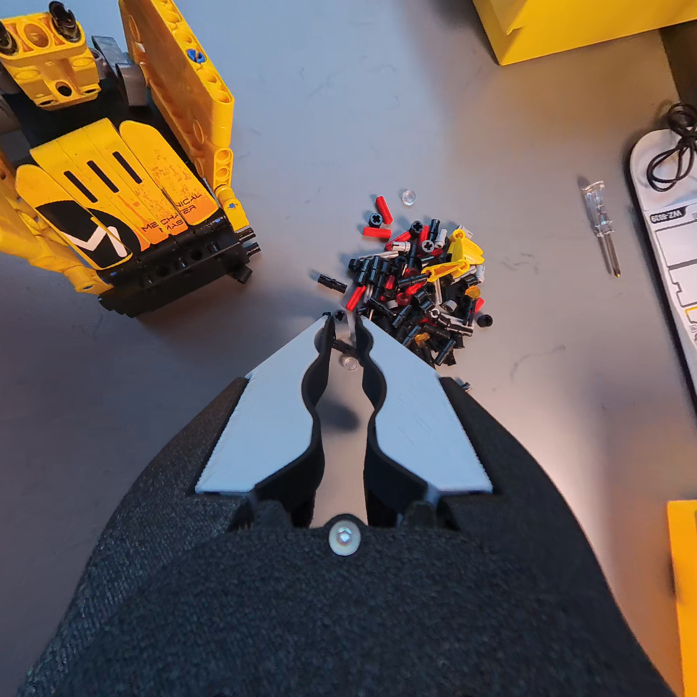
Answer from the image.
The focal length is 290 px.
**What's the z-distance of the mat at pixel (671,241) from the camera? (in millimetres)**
187

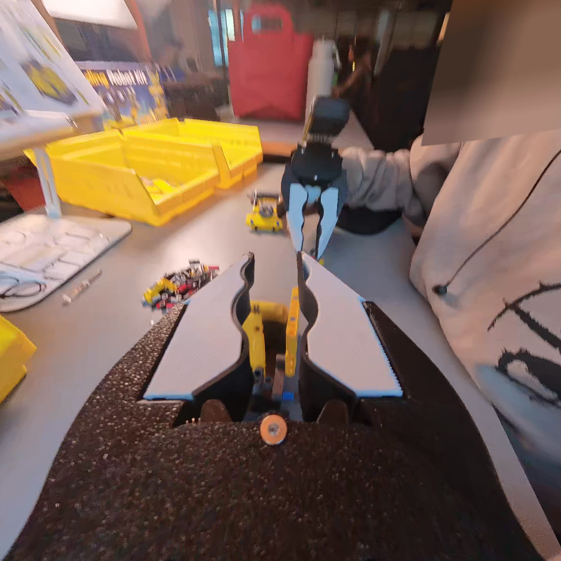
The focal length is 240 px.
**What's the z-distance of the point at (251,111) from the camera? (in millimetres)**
1009

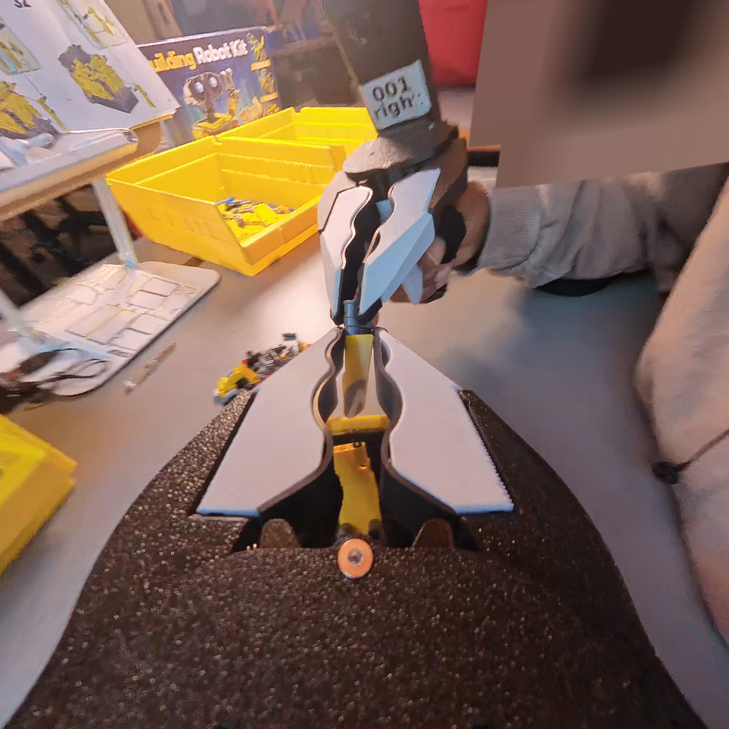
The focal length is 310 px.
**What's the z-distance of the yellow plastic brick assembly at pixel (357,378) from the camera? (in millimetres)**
142

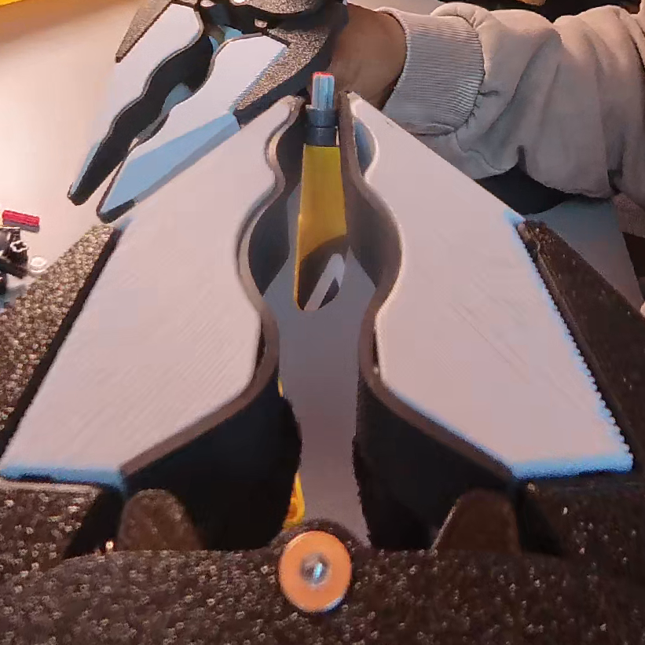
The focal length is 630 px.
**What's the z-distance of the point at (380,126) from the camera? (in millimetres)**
116

